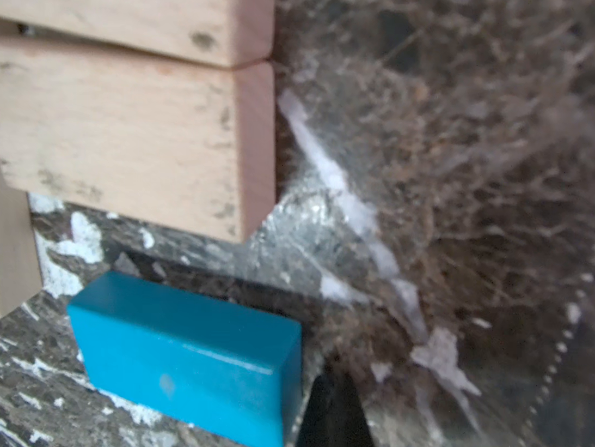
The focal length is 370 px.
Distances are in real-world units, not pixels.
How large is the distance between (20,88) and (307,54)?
0.181ft

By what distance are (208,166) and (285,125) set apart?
0.018m

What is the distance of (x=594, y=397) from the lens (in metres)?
0.074

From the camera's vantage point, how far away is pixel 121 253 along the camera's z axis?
0.110 meters

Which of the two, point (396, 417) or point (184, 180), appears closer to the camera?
point (184, 180)

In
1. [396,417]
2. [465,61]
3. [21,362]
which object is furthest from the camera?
[21,362]

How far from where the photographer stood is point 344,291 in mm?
86

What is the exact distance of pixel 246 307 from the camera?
0.096m

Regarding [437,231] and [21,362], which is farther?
[21,362]

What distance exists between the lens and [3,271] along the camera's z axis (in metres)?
0.115

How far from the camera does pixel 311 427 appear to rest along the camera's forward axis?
0.259 feet

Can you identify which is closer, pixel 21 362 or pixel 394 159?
pixel 394 159

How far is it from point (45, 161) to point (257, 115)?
0.155 ft

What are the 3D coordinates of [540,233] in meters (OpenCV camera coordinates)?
(0.044, 0.002, 0.063)

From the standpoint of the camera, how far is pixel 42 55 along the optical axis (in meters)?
0.068

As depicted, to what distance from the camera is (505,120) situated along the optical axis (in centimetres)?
5.7

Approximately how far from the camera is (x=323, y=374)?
0.098 meters

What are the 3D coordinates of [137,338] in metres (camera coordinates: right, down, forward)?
(-0.038, 0.025, 0.095)

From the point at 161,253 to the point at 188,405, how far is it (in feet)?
0.120

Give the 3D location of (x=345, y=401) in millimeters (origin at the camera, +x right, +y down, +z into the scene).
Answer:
(11, 37, 85)

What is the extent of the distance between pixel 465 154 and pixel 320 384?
0.061 metres

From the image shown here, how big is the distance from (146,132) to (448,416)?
9.1 cm

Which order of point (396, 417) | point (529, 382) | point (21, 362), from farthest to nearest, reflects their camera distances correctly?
point (21, 362) > point (396, 417) > point (529, 382)
